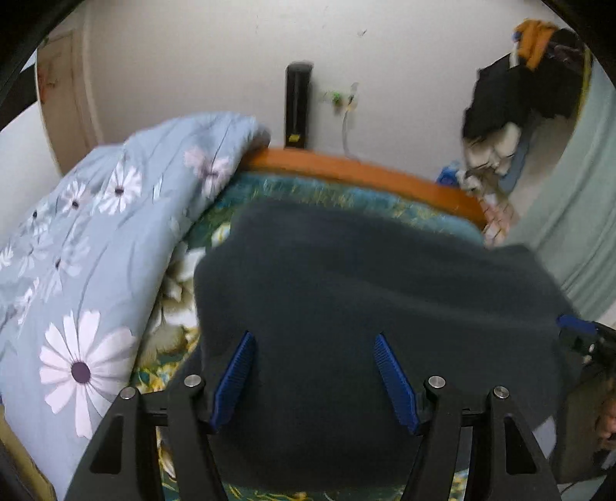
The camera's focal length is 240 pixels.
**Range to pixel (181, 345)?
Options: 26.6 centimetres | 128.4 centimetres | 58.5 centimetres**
26.6 centimetres

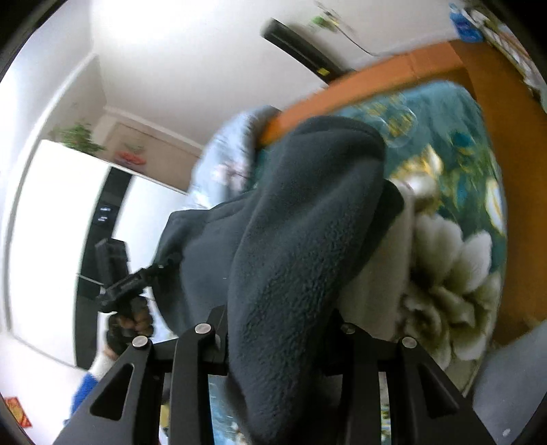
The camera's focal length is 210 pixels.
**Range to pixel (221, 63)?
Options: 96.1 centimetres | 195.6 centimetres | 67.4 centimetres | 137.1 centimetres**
137.1 centimetres

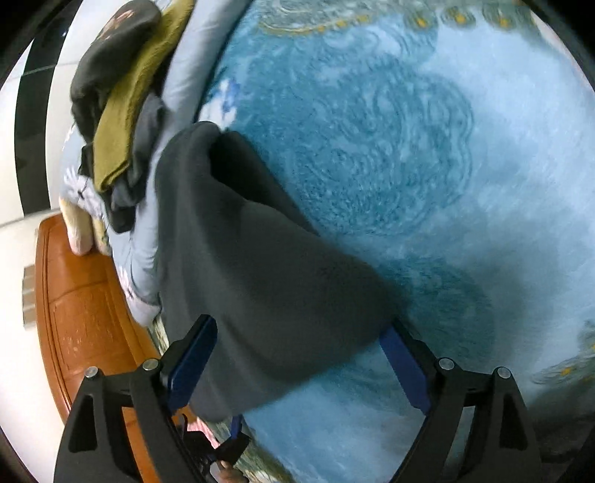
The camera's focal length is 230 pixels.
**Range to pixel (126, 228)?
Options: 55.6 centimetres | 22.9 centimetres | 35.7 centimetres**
35.7 centimetres

